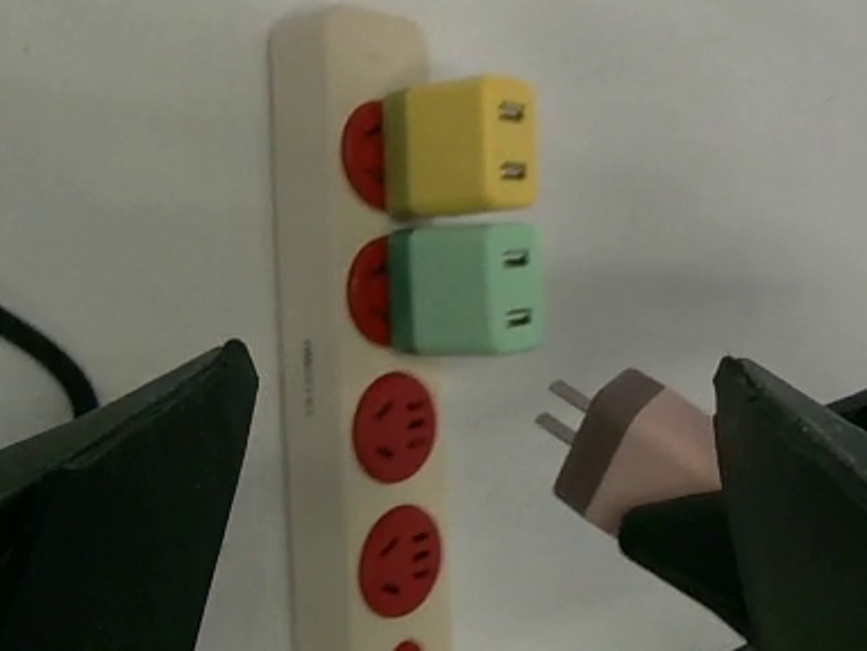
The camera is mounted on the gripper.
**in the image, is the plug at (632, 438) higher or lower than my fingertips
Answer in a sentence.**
In the image, the plug at (632, 438) appears lower than the fingertips.

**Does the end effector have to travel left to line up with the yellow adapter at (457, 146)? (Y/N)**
Y.

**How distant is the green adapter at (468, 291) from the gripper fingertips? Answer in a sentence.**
Measured at the fingertips, my distance to the green adapter at (468, 291) is 11.9 cm.

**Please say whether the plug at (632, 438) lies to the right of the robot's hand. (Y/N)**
Y.

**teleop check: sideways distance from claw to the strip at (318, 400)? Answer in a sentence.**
The sideways correction needed to align the end effector with the strip at (318, 400) is 5.8 cm to the left.

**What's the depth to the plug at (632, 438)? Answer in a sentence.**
Seen from the camera, the plug at (632, 438) lies at a depth of 23.6 cm.

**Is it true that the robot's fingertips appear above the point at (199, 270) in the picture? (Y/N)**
N.

